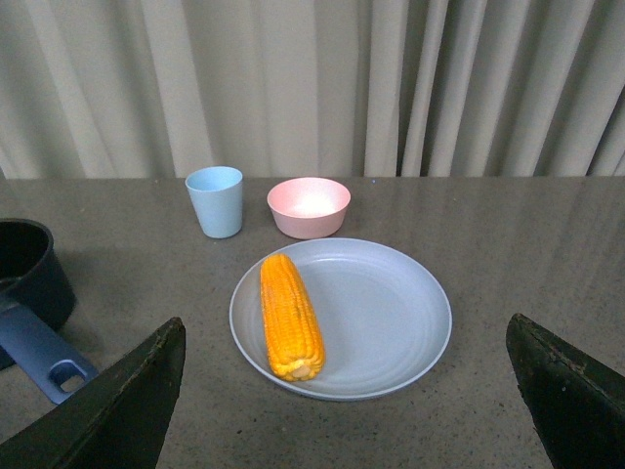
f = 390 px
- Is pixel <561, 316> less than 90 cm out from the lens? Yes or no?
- Yes
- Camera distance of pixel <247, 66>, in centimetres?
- Somewhere near 63.3 cm.
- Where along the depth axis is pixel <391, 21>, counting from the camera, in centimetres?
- Approximately 56.1 cm.
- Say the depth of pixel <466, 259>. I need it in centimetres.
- 50.6 cm.
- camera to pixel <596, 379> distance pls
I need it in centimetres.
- Pixel <596, 379> sits about 7.3 cm away.
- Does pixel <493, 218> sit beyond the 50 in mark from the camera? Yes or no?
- No
